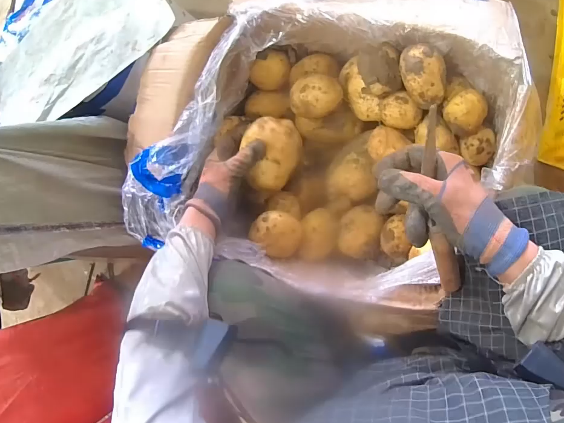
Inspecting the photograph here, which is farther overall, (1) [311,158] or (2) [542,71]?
(2) [542,71]

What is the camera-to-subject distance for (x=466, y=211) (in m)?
0.285

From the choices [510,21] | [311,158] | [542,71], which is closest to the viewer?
[510,21]

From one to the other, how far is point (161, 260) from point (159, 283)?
41mm

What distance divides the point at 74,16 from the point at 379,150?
696 mm

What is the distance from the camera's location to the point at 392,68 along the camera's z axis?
1.524 feet

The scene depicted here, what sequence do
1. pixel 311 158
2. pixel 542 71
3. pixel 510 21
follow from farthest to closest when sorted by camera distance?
pixel 542 71
pixel 311 158
pixel 510 21

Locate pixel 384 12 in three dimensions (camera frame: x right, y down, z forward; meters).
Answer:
(0.131, -0.269, 0.441)

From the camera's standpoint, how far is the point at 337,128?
0.588 meters

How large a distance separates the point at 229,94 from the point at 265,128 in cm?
13.9

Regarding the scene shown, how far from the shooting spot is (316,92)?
542 mm

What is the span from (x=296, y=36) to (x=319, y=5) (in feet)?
0.237

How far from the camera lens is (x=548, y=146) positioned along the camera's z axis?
621mm

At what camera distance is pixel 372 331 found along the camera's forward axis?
1.664 feet

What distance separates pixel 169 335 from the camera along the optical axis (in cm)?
37.4

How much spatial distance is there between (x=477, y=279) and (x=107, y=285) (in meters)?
1.017

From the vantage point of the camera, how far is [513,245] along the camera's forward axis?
27.5 cm

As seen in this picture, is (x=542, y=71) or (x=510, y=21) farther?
(x=542, y=71)

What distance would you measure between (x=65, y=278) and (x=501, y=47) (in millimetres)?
1387

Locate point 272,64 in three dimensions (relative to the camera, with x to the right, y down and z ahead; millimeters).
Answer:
(-21, -250, 605)

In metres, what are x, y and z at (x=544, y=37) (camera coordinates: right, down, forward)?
(0.839, -0.566, 0.894)

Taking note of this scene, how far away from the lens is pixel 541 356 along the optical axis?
0.863 ft
